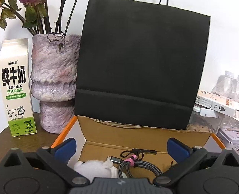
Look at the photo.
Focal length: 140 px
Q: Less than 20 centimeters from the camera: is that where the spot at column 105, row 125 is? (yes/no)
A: No.
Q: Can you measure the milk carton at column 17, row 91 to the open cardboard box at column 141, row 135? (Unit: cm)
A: Around 29.6 centimeters.
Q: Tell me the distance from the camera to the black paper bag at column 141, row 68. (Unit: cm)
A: Around 26.8 centimeters.
